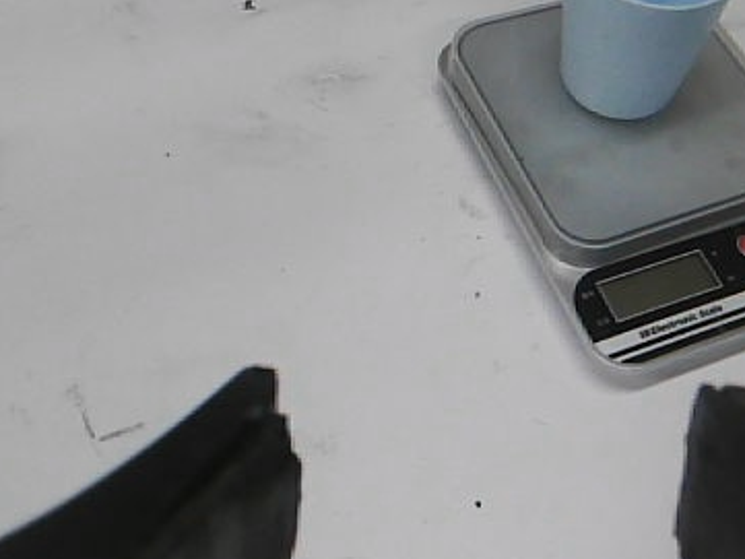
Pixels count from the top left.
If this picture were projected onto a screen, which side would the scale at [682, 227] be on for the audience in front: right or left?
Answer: right
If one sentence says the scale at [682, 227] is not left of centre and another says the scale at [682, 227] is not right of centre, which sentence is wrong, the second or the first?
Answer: the second
